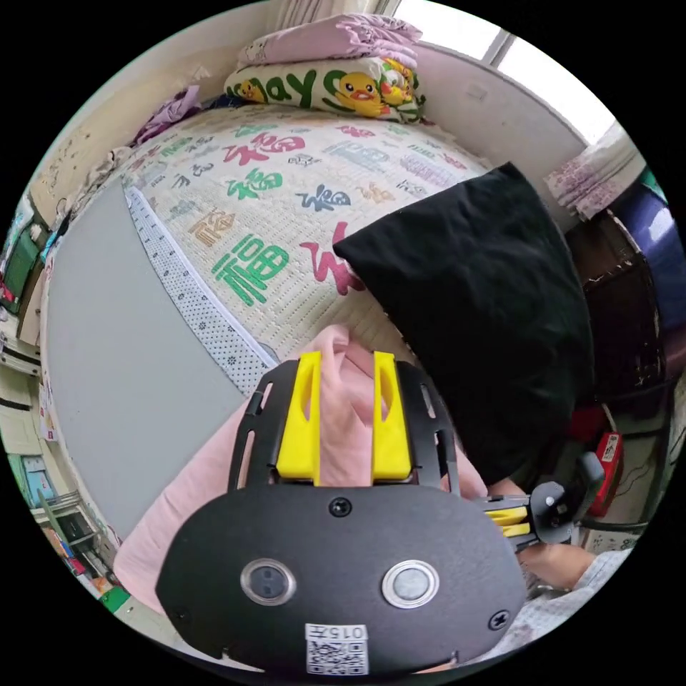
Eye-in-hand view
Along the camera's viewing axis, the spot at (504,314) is seven inches out.
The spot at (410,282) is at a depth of seven inches.
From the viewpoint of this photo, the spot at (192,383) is eight inches away.
